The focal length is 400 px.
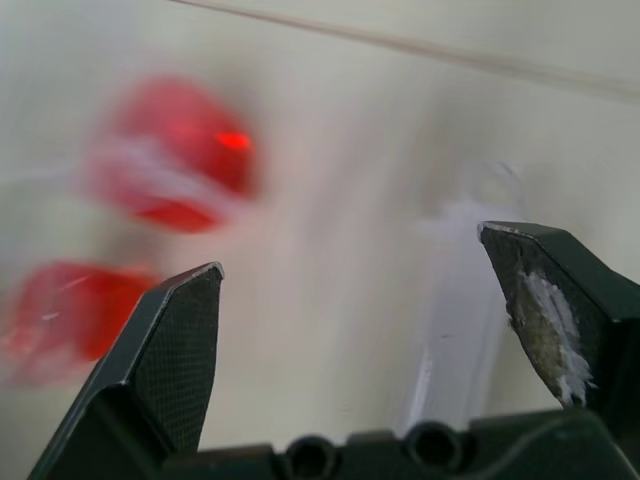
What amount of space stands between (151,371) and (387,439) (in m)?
0.039

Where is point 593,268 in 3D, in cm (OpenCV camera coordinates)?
(4.8, 0.5, 6.7)

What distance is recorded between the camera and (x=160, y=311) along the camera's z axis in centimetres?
7.2

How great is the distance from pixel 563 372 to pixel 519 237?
0.027m

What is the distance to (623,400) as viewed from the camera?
0.200 feet

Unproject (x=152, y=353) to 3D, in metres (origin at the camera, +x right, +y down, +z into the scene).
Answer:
(-0.027, 0.019, 0.066)

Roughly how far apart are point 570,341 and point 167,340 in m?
0.070

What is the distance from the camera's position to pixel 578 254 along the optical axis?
0.071 m

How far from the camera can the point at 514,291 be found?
0.086 metres

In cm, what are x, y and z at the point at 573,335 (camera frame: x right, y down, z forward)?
(4.4, 1.6, 6.6)

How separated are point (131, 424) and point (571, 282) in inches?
2.95

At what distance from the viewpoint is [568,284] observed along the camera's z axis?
66 millimetres

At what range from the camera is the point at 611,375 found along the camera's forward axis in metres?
0.061

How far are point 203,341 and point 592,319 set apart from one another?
7.1 centimetres

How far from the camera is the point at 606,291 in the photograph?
6.2cm

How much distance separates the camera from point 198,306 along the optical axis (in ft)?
0.283

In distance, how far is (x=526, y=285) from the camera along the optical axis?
80 millimetres
